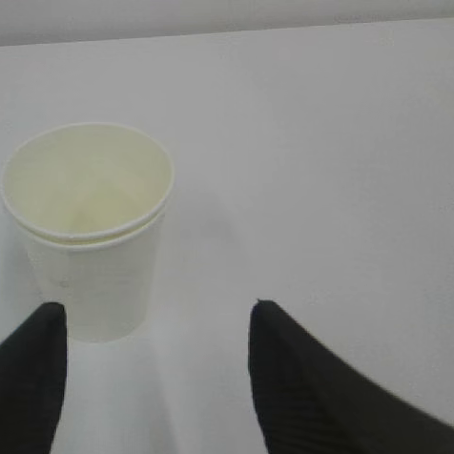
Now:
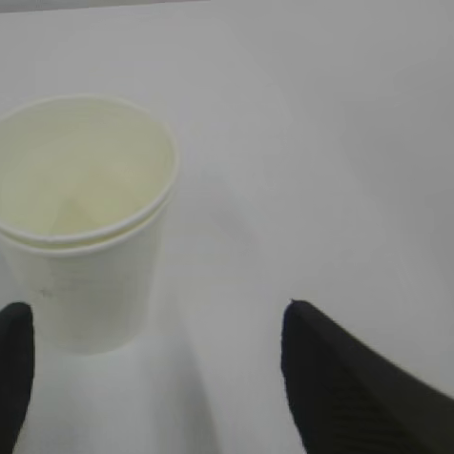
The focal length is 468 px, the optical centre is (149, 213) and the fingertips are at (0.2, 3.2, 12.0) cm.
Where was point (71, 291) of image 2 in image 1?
[85, 282]
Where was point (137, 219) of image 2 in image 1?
[141, 221]
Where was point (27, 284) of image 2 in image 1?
[47, 275]
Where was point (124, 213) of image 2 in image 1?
[127, 220]
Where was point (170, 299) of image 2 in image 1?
[167, 295]
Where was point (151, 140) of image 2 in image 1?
[151, 157]
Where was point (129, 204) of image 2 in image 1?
[132, 212]
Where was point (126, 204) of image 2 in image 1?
[129, 212]
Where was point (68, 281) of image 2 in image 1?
[83, 273]
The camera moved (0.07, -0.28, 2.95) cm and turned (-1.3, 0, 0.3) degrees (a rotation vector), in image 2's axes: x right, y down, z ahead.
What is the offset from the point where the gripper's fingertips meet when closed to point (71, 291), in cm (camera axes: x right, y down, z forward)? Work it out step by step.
Same point in image 1: (85, 282)
Lens distortion: small
With the camera's turn undone = (85, 282) rotated by (1.3, 0, -0.3) degrees = (86, 272)
Disparity in y = 272 - 291 = -19 px
Pixels from centre = 272 - 213 = 59 px
Depth = (focal length * move down - pixels from centre * move ahead) / disparity = (468 * (-0.28) - 59 * 2.95) / (-19) = (-131.04 - 174.05) / (-19) = -305.09 / (-19) = 16.1 cm
Right of the camera = (x - centre x) * depth / focal length = (71 - 149) * 16.1 / 468 = -2.7 cm
Down from the camera = (y - centre y) * depth / focal length = (291 - 213) * 16.1 / 468 = 2.7 cm
Offset = (right, down, depth) - fingertips = (-2.7, 2.7, 16.1) - (0.2, 3.2, 12.0) = (-2.9, -0.5, 4.1) cm
If I closed now, would that point be between the fingertips? no
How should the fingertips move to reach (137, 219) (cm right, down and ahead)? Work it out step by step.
Same point in image 1: (141, 221)
Lens distortion: small
With the camera's turn undone = (141, 221) rotated by (1.3, 0, -0.3) degrees = (141, 210)
Disparity in y = 210 - 219 = -9 px, too small to triangulate
Depth ~ 14.1 cm
Right of the camera = (x - centre x) * depth / focal length = (137 - 149) * 14.1 / 468 = -0.4 cm
Down from the camera = (y - centre y) * depth / focal length = (219 - 213) * 14.1 / 468 = 0.2 cm
Offset = (right, down, depth) - fingertips = (-0.4, 0.2, 14.1) - (0.2, 3.2, 12.0) = (-0.6, -3.0, 2.1) cm
If I closed now, would that point be between the fingertips? no
